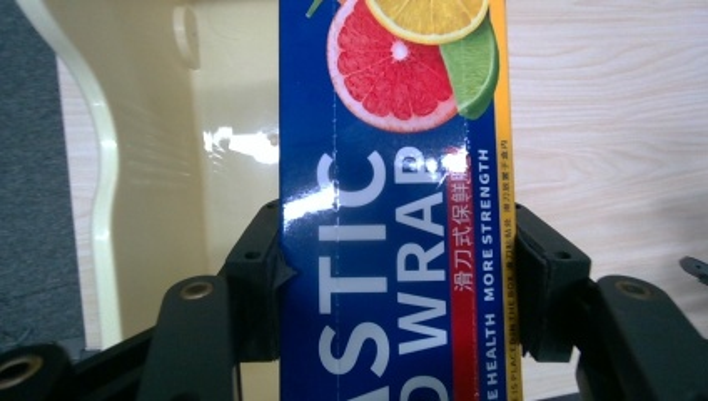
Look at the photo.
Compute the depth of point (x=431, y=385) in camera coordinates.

approx. 3 in

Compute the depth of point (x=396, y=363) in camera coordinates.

approx. 3 in

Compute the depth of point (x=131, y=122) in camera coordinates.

approx. 8 in

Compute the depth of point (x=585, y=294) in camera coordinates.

approx. 3 in

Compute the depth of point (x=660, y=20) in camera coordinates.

approx. 16 in

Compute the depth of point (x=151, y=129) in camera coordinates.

approx. 10 in

